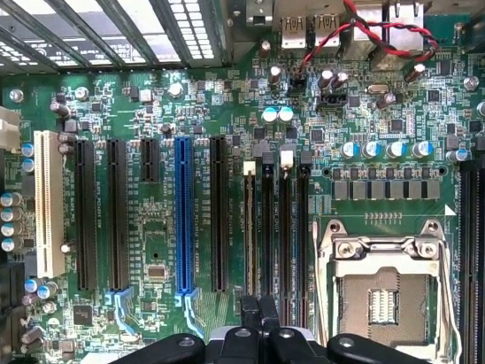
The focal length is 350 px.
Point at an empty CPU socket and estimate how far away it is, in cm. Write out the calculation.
Position in the image: (385, 292)
Endpoints: (333, 298), (441, 286)
Size in the image = √((441 − 333)² + (298 − 286)²) = 109 px
Real size ≈ 6.1 cm
Depth = focal length × real size / size in the image = 350 × 6.1 / 109 = 19.6 cm
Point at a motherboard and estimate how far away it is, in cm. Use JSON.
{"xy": [159, 97], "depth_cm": 20.9}
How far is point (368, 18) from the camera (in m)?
0.172
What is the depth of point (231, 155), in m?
0.206
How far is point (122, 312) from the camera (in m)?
0.201
